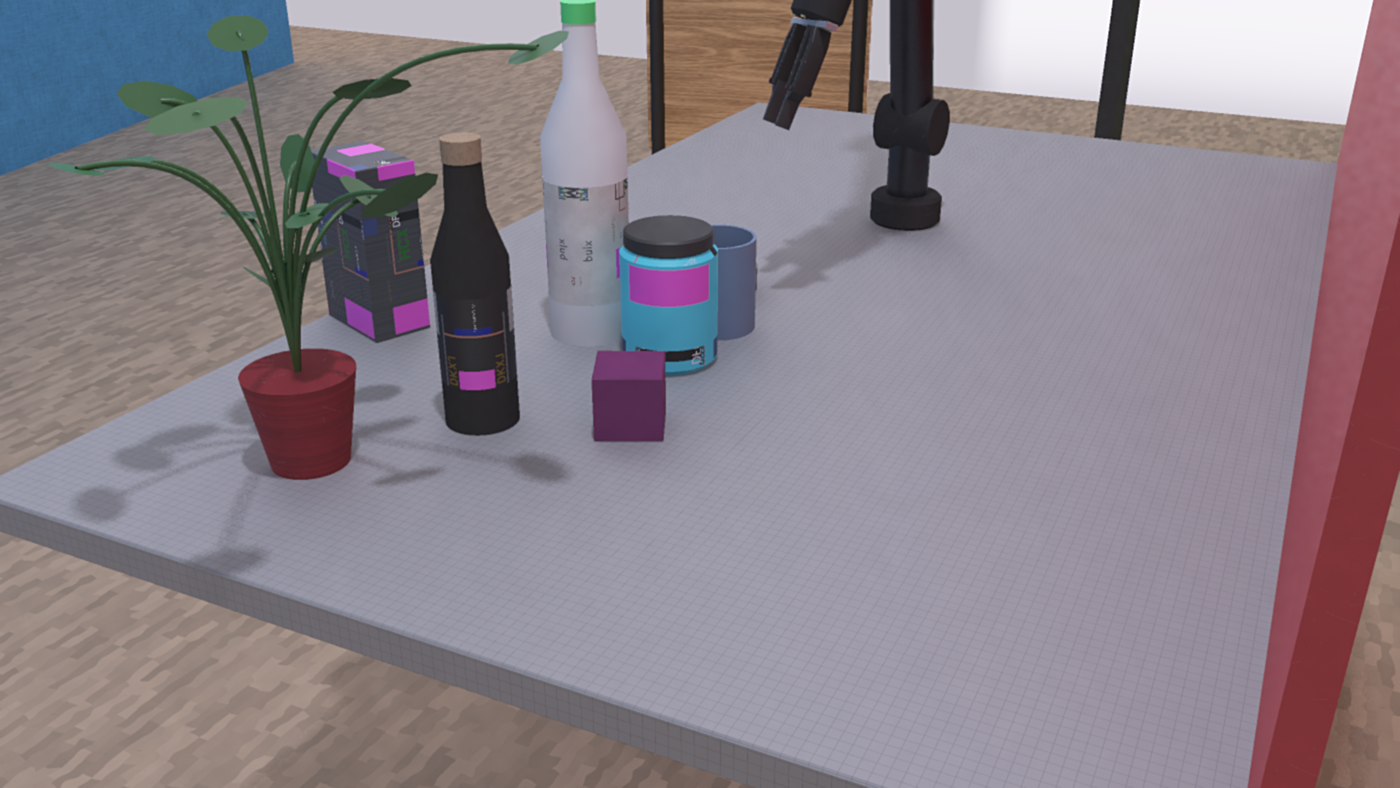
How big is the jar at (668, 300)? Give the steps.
Real size ≈ 13.8 cm
Edge pixels: (668, 215), (668, 374)
Apparent size = 374 - 215 = 159 px
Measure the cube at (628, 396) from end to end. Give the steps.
Real size ≈ 7.1 cm
Edge pixels: (628, 351), (628, 440)
Apparent size = 440 - 351 = 89 px
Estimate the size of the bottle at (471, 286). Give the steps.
Real size ≈ 23.6 cm
Edge pixels: (460, 133), (482, 435)
Apparent size = √((482 - 460)² + (435 - 133)²) = 303 px
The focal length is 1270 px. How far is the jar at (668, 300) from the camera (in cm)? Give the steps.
Distance = focal length · real size / apparent size = 1270 · 13.8 / 159 = 110.2 cm
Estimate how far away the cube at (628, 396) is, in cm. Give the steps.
Distance = focal length · real size / apparent size = 1270 · 7.1 / 89 = 101.3 cm
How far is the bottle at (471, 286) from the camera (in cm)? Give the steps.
Distance = focal length · real size / apparent size = 1270 · 23.6 / 303 = 98.9 cm
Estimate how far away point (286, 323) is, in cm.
91.6
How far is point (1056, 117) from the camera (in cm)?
495.6
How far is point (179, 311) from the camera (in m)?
3.11
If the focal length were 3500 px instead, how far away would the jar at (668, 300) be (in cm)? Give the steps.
Distance = focal length · real size / apparent size = 3500 · 13.8 / 159 = 303.8 cm
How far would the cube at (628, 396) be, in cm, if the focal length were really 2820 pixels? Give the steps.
Distance = focal length · real size / apparent size = 2820 · 7.1 / 89 = 225.0 cm
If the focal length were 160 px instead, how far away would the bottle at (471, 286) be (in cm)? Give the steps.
Distance = focal length · real size / apparent size = 160 · 23.6 / 303 = 12.5 cm
